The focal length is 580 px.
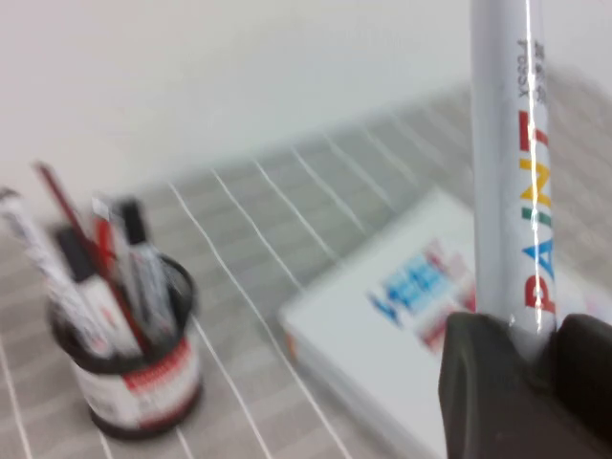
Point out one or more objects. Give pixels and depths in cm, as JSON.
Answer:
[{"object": "pen", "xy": [506, 163], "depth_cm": 11.3}]

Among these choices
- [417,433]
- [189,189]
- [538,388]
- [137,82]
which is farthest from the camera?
[189,189]

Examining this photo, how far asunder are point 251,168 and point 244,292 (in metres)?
0.186

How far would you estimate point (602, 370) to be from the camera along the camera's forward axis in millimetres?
98

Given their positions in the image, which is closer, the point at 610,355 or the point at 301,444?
the point at 610,355

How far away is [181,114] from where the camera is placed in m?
0.558

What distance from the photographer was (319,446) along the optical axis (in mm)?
414

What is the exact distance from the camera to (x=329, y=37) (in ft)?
1.936

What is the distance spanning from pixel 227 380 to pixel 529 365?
36.9 centimetres

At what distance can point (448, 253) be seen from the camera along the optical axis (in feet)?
1.700

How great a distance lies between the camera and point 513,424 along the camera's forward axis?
0.236 feet

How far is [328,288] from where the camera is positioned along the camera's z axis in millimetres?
484

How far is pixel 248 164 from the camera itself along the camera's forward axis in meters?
0.652

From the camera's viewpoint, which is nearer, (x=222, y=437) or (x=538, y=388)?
(x=538, y=388)

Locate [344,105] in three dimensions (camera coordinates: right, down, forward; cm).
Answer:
(5.1, -15.0, 65.9)

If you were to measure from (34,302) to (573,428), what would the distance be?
19.95 inches

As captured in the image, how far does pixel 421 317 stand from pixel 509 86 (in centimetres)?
36.7

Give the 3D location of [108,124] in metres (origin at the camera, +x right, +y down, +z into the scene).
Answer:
(-0.173, -0.102, 0.529)
